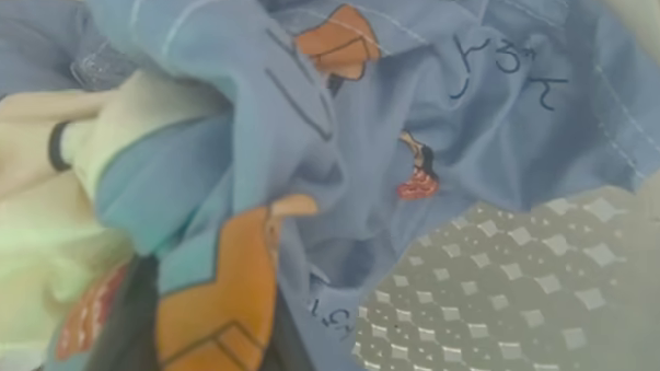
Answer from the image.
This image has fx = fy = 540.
Ranking point (x=378, y=107) and point (x=518, y=81) by depth, the farther comes out as point (x=518, y=81).
Checking point (x=302, y=12) against point (x=478, y=89), the one with less depth is point (x=302, y=12).
In this image, the depth of point (x=624, y=258) is roughly 16.8 cm.
The estimated depth of point (x=589, y=78) from the camera is 15.8 cm.
Point (x=658, y=111) has a depth from the camera of 15.0 cm.
